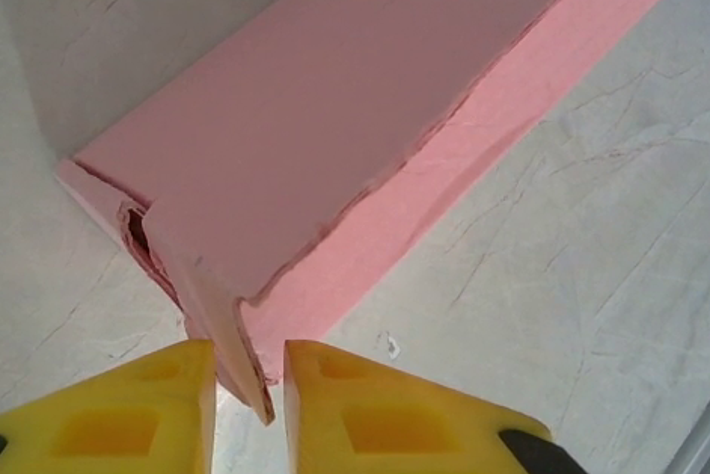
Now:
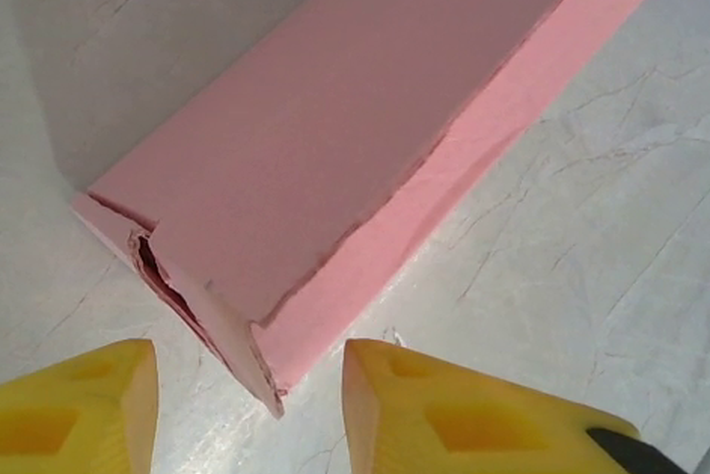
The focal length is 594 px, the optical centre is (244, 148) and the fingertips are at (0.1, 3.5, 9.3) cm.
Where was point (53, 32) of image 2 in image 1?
[42, 29]
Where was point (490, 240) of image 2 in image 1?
[486, 242]
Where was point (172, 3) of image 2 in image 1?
out of view
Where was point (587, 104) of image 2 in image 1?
[585, 105]
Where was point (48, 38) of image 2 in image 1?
[38, 36]
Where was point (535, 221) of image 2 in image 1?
[530, 222]
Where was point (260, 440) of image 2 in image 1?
[251, 446]
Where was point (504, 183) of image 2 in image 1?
[501, 185]
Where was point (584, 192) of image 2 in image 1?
[578, 193]
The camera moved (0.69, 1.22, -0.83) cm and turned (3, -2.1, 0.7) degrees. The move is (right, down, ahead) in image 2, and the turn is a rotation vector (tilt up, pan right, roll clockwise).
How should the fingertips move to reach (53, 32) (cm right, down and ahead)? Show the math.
In image 1: (42, 29)
Lens distortion: small
Without the rotation = (42, 29) rotated by (-3, 2.1, -0.7) degrees = (66, 65)
Parallax in y = 65 - 32 = 33 px
Pixels from centre = 65 - 148 = -83 px
Depth = (focal length × move down - pixels from centre × move ahead) / parallax = (594 × 1.22 - (-83) × (-0.83)) / 33 = (724.68 - 68.89) / 33 = 655.79 / 33 = 19.9 cm
Right of the camera = (x - centre x) × depth / focal length = (53 - 244) × 19.9 / 594 = -6.4 cm
Down from the camera = (y - centre y) × depth / focal length = (32 - 148) × 19.9 / 594 = -3.9 cm
Offset = (right, down, depth) - fingertips = (-6.4, -3.9, 19.9) - (0.1, 3.5, 9.3) = (-6.5, -7.4, 10.6) cm
Would closing now pinch that exact spot? no
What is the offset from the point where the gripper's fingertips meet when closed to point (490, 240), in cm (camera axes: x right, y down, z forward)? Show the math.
In image 1: (486, 242)
Lens distortion: small
Without the rotation = (486, 242) rotated by (-3, 2.1, -0.7) degrees = (516, 273)
Parallax in y = 273 - 240 = 33 px
Pixels from centre = 273 - 148 = 125 px
Depth = (focal length × move down - pixels from centre × move ahead) / parallax = (594 × 1.22 - 125 × (-0.83)) / 33 = (724.68 - (-103.75)) / 33 = 828.43 / 33 = 25.1 cm
Right of the camera = (x - centre x) × depth / focal length = (490 - 244) × 25.1 / 594 = 10.4 cm
Down from the camera = (y - centre y) × depth / focal length = (240 - 148) × 25.1 / 594 = 3.9 cm
Offset = (right, down, depth) - fingertips = (10.4, 3.9, 25.1) - (0.1, 3.5, 9.3) = (10.3, 0.4, 15.8) cm
Would closing now pinch that exact spot? no
